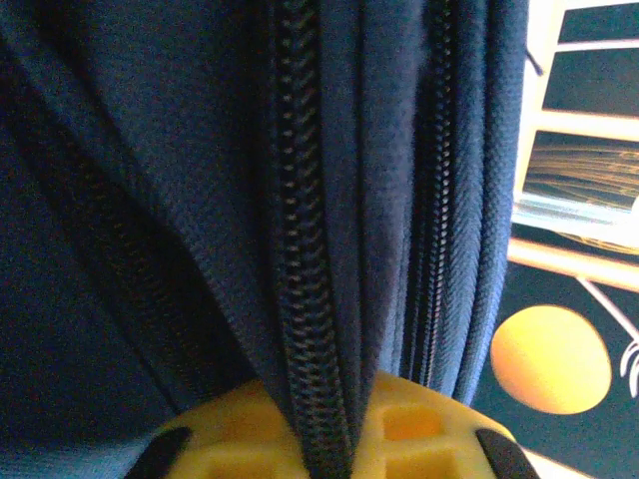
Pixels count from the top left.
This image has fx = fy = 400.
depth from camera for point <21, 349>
about 84 millimetres

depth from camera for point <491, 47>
about 66 millimetres

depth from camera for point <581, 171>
about 602 millimetres

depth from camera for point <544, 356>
about 678 millimetres

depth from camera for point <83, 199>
about 70 millimetres

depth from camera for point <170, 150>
about 56 millimetres

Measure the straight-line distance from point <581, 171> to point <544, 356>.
about 317 millimetres

